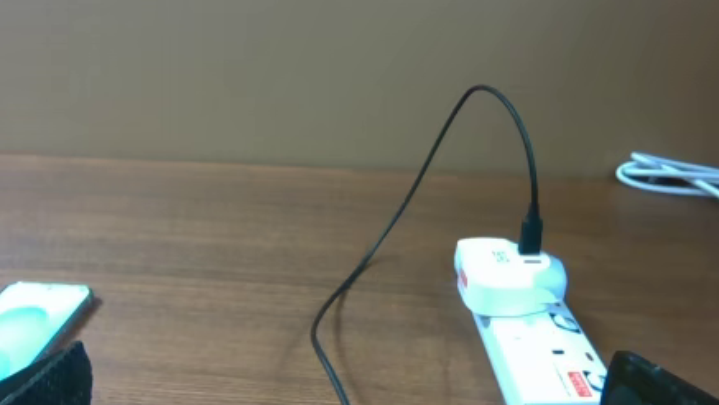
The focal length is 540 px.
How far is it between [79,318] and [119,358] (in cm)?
5.8

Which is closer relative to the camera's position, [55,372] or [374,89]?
[55,372]

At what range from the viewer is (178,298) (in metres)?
0.410

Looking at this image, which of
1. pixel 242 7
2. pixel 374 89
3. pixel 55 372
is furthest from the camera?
pixel 374 89

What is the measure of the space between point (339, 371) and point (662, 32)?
1.618 feet

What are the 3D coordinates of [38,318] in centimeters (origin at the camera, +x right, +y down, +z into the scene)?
(-22.5, 8.1, 37.0)

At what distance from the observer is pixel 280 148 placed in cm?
63.7

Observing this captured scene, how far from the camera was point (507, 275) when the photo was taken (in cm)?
36.0

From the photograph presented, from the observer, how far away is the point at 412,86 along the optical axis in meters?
0.598

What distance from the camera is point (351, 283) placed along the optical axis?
437 mm

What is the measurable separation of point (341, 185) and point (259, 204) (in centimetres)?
9.8

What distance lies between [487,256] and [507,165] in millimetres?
293

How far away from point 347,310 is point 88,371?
0.318 metres

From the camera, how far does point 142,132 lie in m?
0.630

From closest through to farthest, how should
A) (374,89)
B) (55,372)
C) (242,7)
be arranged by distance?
(55,372), (242,7), (374,89)

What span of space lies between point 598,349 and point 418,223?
0.204 m

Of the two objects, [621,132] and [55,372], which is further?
[621,132]

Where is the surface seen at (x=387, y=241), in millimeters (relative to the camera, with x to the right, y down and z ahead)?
(26, 35, 497)

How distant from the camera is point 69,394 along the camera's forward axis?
0.087m

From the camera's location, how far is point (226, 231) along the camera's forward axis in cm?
50.0

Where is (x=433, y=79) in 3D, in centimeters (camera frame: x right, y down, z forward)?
(8.3, -13.8, 59.5)

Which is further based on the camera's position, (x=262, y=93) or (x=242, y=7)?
(x=262, y=93)

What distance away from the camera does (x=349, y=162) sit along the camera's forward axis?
64.4 cm
